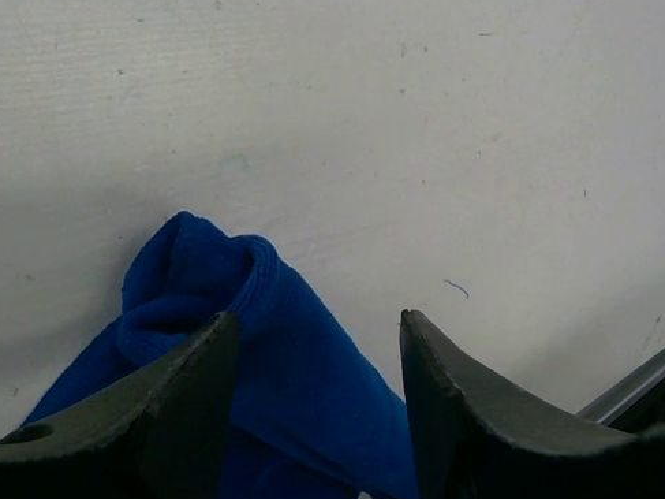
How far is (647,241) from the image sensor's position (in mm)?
424

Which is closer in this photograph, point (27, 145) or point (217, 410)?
point (217, 410)

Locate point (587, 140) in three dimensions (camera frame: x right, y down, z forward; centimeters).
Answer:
(17.7, -7.6, 35.9)

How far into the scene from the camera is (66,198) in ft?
0.618

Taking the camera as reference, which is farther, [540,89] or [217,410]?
[540,89]

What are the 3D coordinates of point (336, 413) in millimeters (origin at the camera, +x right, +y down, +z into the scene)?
(2, 61, 202)

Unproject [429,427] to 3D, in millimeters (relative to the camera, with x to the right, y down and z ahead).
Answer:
(18, 33, 101)

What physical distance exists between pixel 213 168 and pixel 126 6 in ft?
0.218

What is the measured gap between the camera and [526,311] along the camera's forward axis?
0.344 metres

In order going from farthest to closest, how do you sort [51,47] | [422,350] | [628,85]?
[628,85] > [51,47] > [422,350]

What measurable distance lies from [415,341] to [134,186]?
132 mm

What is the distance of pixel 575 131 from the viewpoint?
0.349 meters

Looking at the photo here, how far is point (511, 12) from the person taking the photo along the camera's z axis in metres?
0.300

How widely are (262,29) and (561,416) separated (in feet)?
0.637

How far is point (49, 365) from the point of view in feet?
0.634

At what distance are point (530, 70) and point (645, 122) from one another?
147mm

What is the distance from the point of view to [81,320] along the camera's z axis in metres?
0.197

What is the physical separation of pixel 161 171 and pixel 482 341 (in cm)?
21.5

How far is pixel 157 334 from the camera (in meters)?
0.189

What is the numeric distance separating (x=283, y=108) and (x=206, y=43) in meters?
0.041

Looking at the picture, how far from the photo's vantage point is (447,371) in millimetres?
97

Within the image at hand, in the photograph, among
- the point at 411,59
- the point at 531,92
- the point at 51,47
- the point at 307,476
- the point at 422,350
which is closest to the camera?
the point at 422,350

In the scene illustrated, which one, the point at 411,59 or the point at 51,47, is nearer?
the point at 51,47
